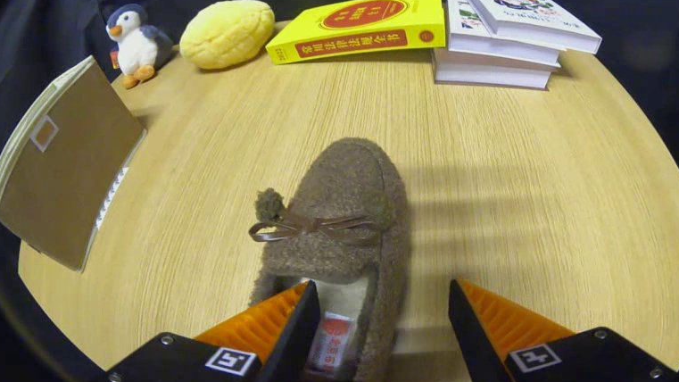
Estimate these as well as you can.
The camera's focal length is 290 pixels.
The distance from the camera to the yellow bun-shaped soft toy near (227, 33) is 38.5 cm.
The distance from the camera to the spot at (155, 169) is 34.8 cm.
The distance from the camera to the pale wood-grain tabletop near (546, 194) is 22.1 cm.
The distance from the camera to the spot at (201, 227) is 28.1 cm.
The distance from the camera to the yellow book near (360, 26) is 34.7 cm.
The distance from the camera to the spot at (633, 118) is 23.7 cm.
